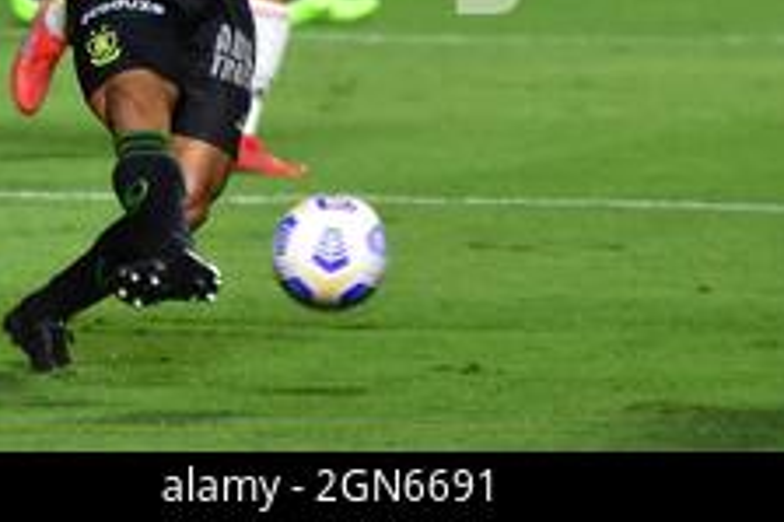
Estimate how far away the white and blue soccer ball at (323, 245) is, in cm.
1081.2
